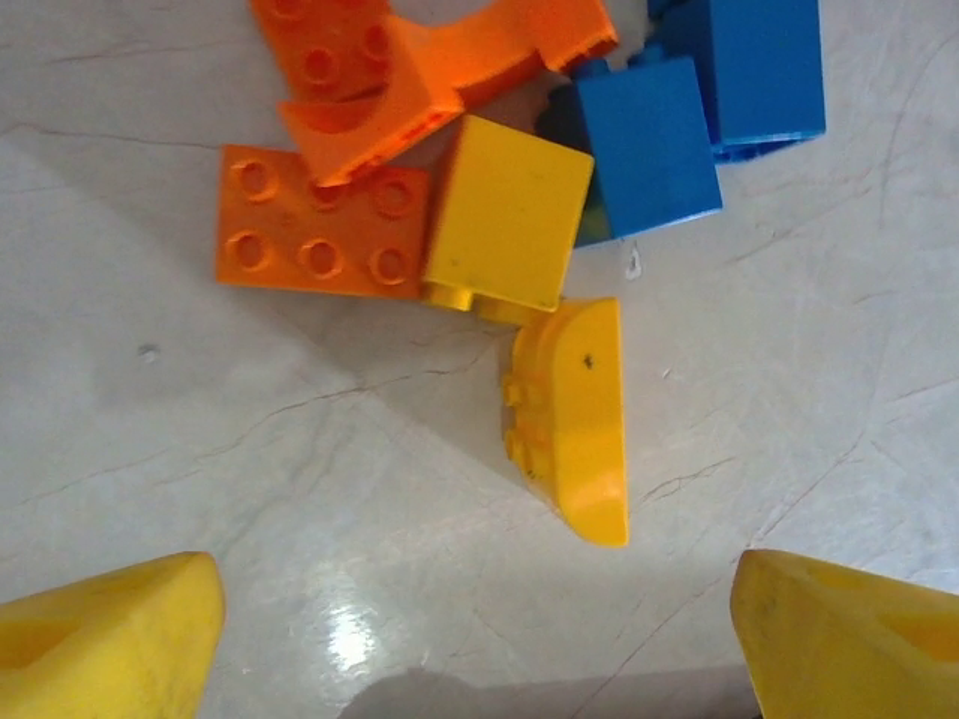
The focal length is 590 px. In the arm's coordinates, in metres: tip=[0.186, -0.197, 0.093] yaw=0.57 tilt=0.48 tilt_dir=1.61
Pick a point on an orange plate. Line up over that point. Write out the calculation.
Orange plate: at (318, 241)
Spot straight below the gripper: (404, 473)
Offset right in the image ~ -0.023 m
Offset up in the image ~ 0.061 m
Image right, in the arm's axes = (cos(yaw), sin(yaw)) = (cos(0.57), sin(0.57)) = (0.842, 0.540)
Image up, in the arm's axes = (-sin(yaw), cos(yaw)) = (-0.540, 0.842)
Move = offset right * image right + offset up * image up = -0.023 * (0.842, 0.540) + 0.061 * (-0.540, 0.842) = (-0.052, 0.039) m
Target = tip + move = (0.186, -0.197) + (-0.052, 0.039) = (0.134, -0.158) m
Length of the move = sqrt((-0.052)**2 + 0.039**2) = 0.065 m
Lined up before moving (within 0.02 m)? 0.065 >= 0.02, so no
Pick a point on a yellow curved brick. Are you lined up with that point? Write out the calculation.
Yellow curved brick: at (570, 421)
Spot straight below the gripper: (404, 473)
Offset right in the image ~ 0.037 m
Offset up in the image ~ 0.018 m
Image right, in the arm's axes = (cos(yaw), sin(yaw)) = (cos(0.57), sin(0.57)) = (0.842, 0.540)
Image up, in the arm's axes = (-sin(yaw), cos(yaw)) = (-0.540, 0.842)
Move = offset right * image right + offset up * image up = 0.037 * (0.842, 0.540) + 0.018 * (-0.540, 0.842) = (0.021, 0.035) m
Target = tip + move = (0.186, -0.197) + (0.021, 0.035) = (0.207, -0.162) m
Length of the move = sqrt(0.021**2 + 0.035**2) = 0.041 m
Lined up (within 0.02 m)? 0.041 >= 0.02, so no
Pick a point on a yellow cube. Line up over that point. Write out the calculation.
Yellow cube: at (508, 214)
Spot straight below the gripper: (404, 473)
Offset right in the image ~ 0.020 m
Offset up in the image ~ 0.067 m
Image right, in the arm's axes = (cos(yaw), sin(yaw)) = (cos(0.57), sin(0.57)) = (0.842, 0.540)
Image up, in the arm's axes = (-sin(yaw), cos(yaw)) = (-0.540, 0.842)
Move = offset right * image right + offset up * image up = 0.020 * (0.842, 0.540) + 0.067 * (-0.540, 0.842) = (-0.019, 0.067) m
Target = tip + move = (0.186, -0.197) + (-0.019, 0.067) = (0.167, -0.130) m
Length of the move = sqrt((-0.019)**2 + 0.067**2) = 0.070 m
Lined up before moving (within 0.02 m)? 0.070 >= 0.02, so no
